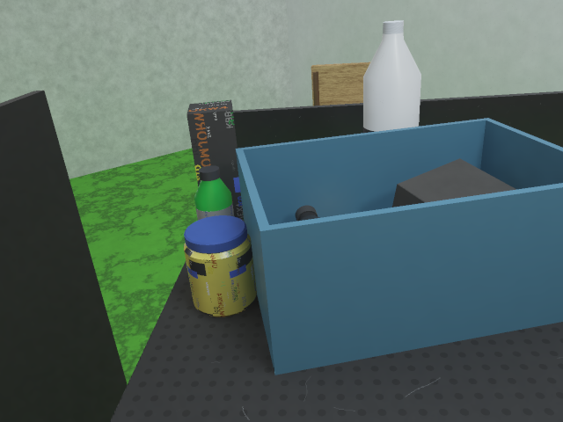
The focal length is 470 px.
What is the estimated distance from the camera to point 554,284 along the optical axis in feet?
1.667

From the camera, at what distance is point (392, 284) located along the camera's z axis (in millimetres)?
470

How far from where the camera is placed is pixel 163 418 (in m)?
0.451

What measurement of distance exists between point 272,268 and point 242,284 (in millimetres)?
146

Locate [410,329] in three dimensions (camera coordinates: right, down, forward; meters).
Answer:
(0.137, 0.126, 0.498)

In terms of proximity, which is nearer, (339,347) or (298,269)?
(298,269)

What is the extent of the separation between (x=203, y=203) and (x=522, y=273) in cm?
41.7

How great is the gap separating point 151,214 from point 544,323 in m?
2.602

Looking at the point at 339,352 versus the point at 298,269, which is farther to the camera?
the point at 339,352

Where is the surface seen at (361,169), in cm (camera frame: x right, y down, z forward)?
(11.7, -6.1, 68.9)

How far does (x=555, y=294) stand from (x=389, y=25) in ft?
1.398

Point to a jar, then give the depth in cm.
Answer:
(220, 265), 55.0 cm

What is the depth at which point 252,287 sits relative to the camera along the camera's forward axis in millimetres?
595

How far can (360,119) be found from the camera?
1.100 meters

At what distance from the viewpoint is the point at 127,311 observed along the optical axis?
198.8 cm

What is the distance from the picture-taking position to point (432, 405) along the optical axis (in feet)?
1.448

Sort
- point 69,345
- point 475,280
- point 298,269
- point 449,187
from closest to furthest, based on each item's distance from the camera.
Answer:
point 298,269, point 475,280, point 449,187, point 69,345

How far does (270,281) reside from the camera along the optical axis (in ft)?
1.455
